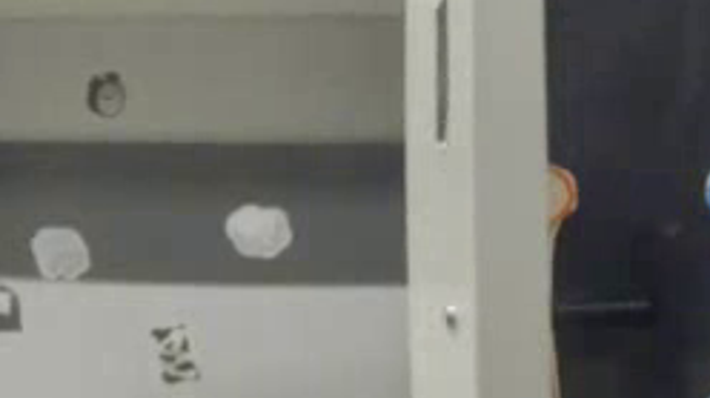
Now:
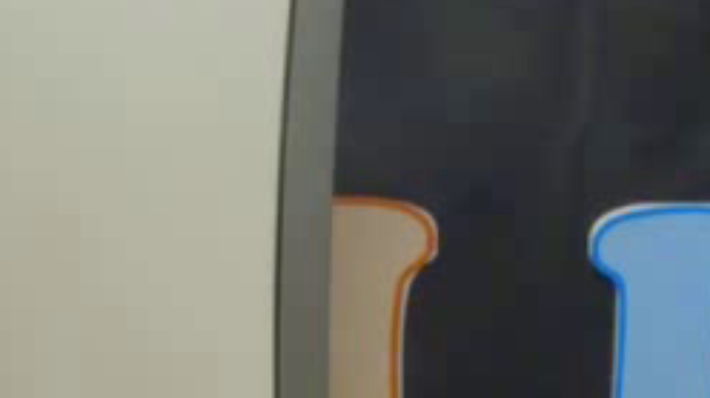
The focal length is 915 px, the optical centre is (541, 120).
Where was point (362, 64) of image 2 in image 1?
hidden
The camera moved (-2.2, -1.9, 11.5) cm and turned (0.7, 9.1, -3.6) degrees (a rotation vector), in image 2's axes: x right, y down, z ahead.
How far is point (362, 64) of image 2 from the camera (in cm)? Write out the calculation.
In image 1: hidden, so can't triangulate
Depth ≈ 65.1 cm
